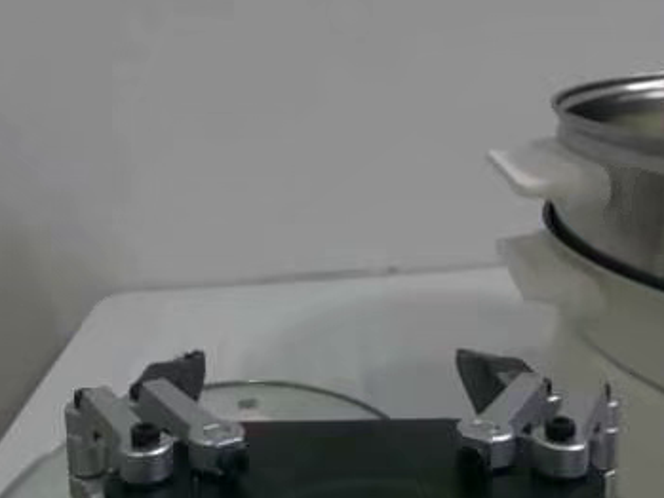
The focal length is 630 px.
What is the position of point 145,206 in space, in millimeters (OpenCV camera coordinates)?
(-202, -47, 667)

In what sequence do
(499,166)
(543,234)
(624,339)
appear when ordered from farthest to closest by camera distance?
(543,234) → (499,166) → (624,339)

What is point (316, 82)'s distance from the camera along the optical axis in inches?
24.68

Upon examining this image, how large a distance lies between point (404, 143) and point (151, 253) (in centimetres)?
30.1

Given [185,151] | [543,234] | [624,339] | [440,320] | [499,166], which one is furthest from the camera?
[185,151]

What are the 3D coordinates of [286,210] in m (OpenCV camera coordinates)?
(-0.050, -0.043, 0.678)

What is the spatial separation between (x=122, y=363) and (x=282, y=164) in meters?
0.26

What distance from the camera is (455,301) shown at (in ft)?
2.07

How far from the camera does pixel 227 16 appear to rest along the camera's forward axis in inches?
23.53

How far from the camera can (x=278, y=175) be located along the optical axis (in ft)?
2.17

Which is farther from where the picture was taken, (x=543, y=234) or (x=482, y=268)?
(x=482, y=268)

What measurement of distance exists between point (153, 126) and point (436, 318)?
0.34 meters

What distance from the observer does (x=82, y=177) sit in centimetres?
65.1

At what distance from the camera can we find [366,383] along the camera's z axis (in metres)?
0.50

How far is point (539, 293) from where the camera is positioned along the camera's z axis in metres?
0.34

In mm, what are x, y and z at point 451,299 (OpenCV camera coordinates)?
(118, 49, 636)

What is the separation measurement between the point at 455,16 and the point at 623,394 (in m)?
0.41

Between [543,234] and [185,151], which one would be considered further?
[185,151]

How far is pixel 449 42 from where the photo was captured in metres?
0.62

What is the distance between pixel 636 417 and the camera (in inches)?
12.98

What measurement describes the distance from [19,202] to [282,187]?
11.24 inches

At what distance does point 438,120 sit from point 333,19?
5.82 inches
